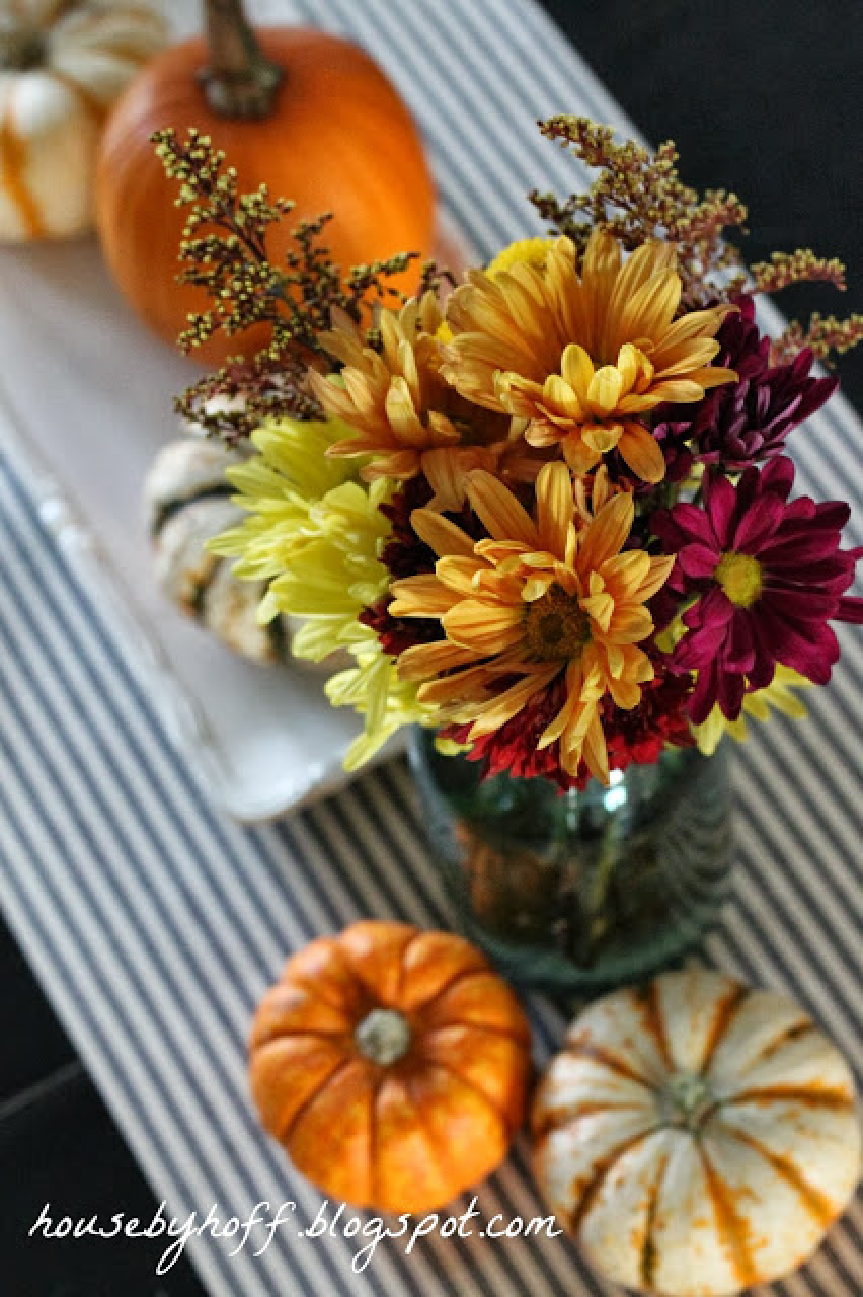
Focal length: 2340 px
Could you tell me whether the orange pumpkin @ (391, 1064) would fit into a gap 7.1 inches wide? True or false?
True.
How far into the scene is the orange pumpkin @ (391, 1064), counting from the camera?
Roughly 29 inches.
